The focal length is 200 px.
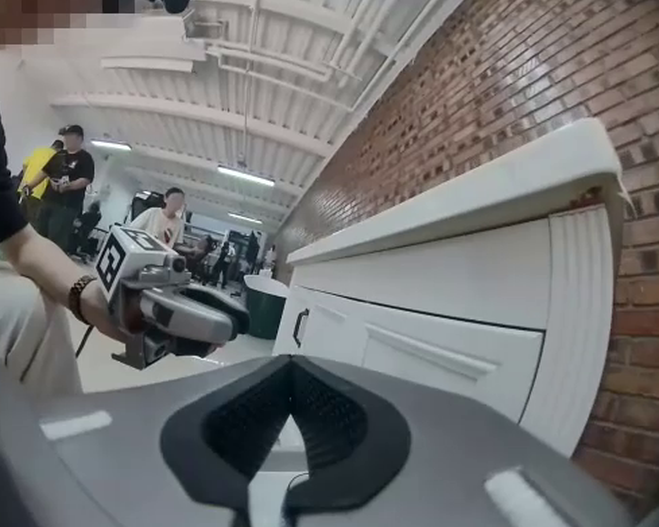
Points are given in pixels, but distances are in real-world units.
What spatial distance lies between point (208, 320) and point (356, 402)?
0.147 m

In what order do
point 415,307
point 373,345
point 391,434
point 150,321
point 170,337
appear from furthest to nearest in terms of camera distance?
point 373,345 → point 415,307 → point 170,337 → point 150,321 → point 391,434

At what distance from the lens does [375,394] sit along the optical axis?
70 mm

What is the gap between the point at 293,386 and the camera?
97mm

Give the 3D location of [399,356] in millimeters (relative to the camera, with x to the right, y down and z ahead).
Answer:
(99, 127, 267)

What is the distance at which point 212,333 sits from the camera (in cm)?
15.7

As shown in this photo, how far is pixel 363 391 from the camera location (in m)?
0.072

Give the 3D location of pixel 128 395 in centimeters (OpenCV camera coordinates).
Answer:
(-6.7, 4.7, 4.2)

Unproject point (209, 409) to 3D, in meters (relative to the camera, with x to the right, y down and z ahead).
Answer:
(-0.038, 0.049, 0.051)

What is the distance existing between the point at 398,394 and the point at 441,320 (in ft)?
0.608

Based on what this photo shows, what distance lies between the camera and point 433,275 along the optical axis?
0.827ft

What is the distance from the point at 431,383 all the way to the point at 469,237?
6.56 inches

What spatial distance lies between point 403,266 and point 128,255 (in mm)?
355

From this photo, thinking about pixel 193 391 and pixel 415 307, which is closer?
pixel 193 391

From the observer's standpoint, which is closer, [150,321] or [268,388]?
[268,388]

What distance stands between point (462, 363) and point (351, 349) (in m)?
0.224

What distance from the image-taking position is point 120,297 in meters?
0.140

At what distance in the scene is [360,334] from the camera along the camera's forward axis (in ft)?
1.189

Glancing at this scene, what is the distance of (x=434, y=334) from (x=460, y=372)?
5.3cm

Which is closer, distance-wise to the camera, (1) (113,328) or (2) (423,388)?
(2) (423,388)

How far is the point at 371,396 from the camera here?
0.068 m

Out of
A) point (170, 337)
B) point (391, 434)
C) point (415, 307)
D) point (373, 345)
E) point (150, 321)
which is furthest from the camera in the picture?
point (373, 345)

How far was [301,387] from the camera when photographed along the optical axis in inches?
3.65
